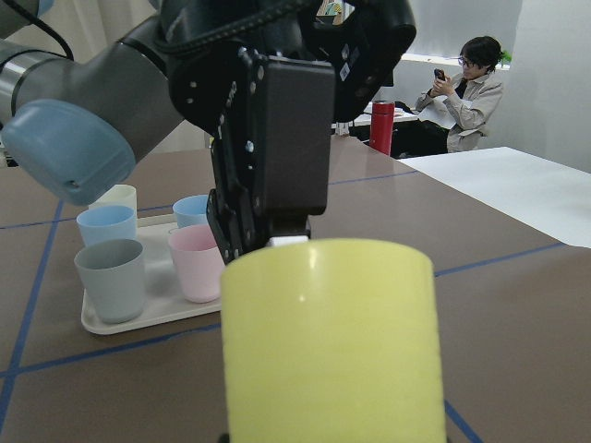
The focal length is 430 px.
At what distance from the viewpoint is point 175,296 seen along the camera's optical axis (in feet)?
1.857

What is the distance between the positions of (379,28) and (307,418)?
0.703 ft

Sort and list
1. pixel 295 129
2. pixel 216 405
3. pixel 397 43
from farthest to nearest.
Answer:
pixel 216 405 > pixel 397 43 > pixel 295 129

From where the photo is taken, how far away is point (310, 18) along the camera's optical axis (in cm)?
26.5

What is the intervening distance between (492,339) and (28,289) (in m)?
0.606

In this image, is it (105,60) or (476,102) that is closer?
(105,60)

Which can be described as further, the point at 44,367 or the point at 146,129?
the point at 44,367

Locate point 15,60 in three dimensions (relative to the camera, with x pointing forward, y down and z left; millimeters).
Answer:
(354, -133, 234)

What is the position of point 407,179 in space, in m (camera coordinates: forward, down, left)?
(0.992, -0.094, -0.258)

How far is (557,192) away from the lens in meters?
1.196

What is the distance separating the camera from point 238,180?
0.716 feet

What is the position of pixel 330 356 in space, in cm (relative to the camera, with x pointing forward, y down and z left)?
(10.9, 3.5, -0.9)

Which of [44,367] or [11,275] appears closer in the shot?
[44,367]

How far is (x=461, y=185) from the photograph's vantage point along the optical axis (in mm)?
1242

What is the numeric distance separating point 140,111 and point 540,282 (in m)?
0.559

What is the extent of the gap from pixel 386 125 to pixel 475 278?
713 millimetres

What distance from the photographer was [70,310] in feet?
1.785

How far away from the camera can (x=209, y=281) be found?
1.764ft

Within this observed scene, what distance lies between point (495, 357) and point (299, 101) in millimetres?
407

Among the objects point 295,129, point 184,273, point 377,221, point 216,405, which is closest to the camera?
point 295,129

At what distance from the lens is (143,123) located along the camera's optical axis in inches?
13.79

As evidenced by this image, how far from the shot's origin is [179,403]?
410 mm

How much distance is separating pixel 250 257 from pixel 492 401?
0.387 m
